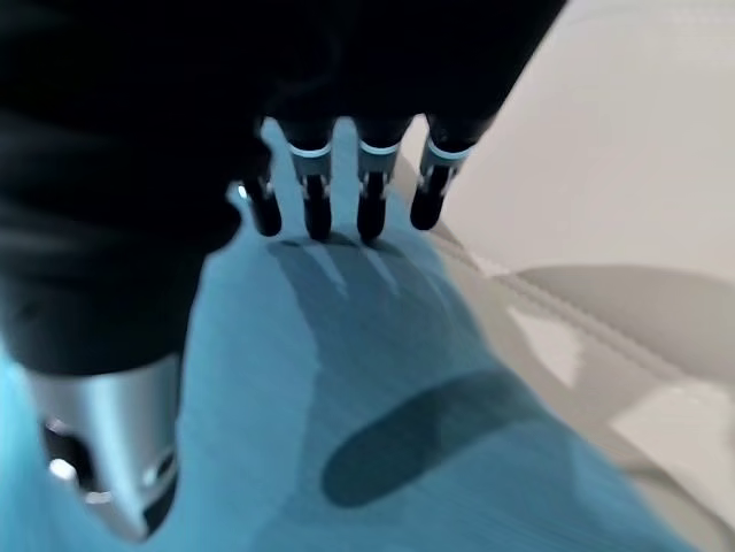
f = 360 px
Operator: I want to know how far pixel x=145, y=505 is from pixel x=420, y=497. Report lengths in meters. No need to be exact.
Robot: 0.09 meters.
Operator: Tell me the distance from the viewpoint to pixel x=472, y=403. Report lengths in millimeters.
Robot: 148 millimeters.
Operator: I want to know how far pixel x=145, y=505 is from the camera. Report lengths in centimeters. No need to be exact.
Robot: 7 centimeters.
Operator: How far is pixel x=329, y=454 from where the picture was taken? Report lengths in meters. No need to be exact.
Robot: 0.14 meters.
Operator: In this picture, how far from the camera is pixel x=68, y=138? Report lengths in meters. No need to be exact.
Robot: 0.04 meters.
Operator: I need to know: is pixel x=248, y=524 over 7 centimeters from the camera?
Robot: Yes.
